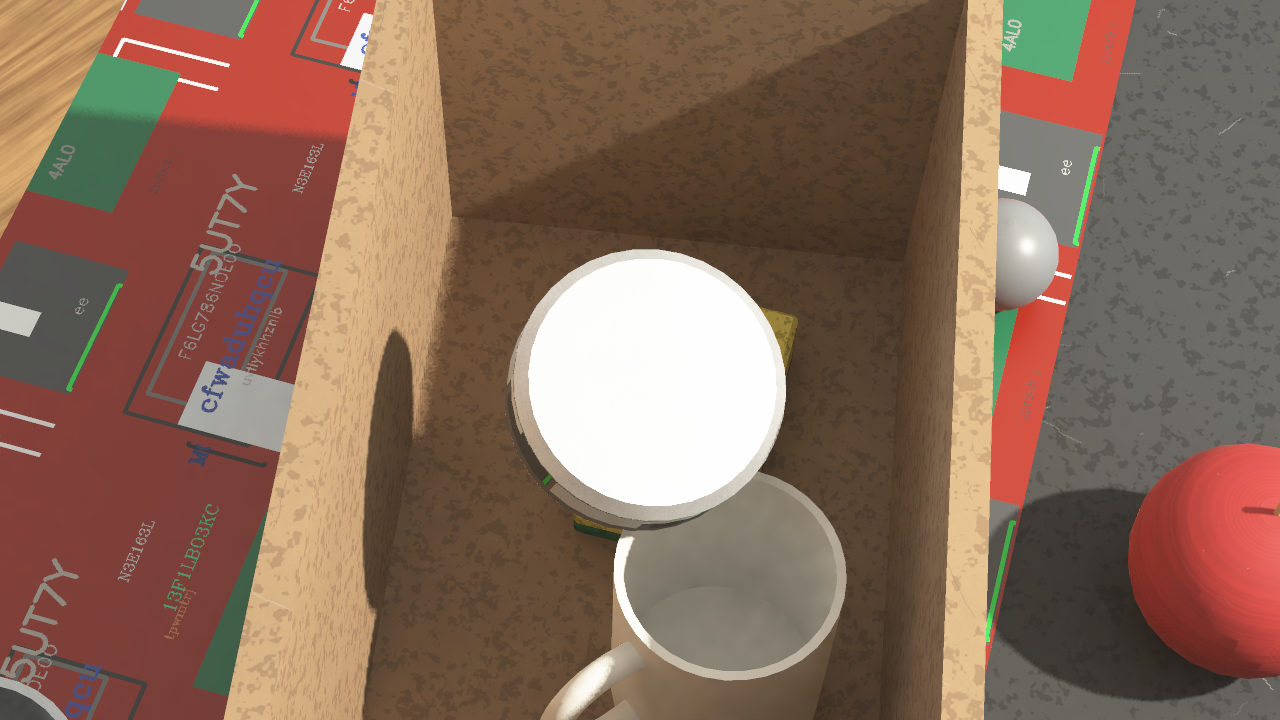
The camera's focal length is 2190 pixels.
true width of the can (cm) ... 8.4
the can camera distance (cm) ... 66.7
